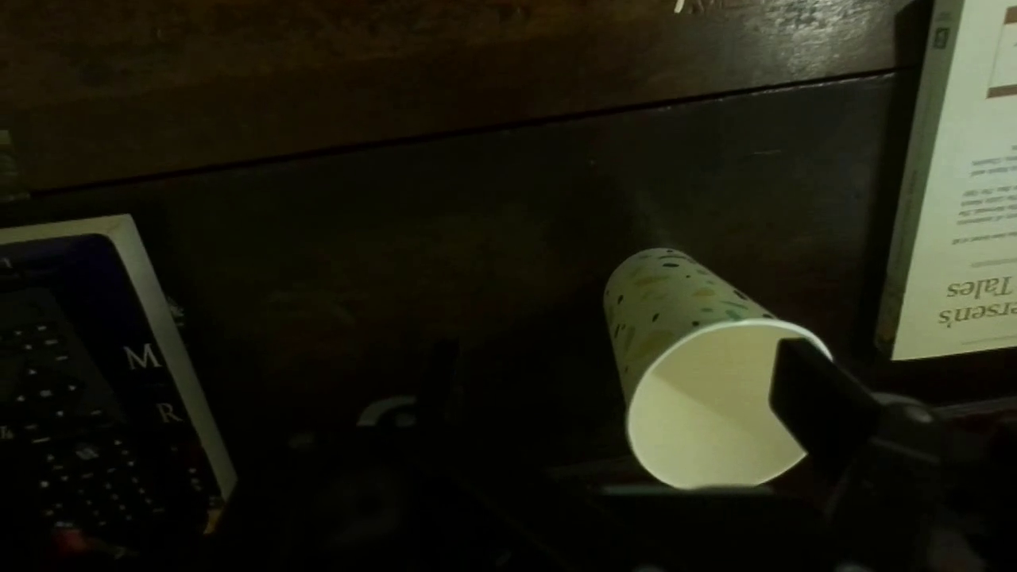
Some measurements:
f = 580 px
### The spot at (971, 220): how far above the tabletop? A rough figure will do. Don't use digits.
Two centimetres

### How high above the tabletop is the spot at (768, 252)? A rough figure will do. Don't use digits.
Zero centimetres

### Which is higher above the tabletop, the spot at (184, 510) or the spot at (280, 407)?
The spot at (184, 510)

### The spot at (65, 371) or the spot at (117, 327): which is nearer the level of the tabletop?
The spot at (117, 327)

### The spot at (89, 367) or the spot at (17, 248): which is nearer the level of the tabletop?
The spot at (17, 248)

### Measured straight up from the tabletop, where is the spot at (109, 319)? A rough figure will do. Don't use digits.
Three centimetres

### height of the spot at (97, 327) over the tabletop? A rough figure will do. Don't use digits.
Four centimetres

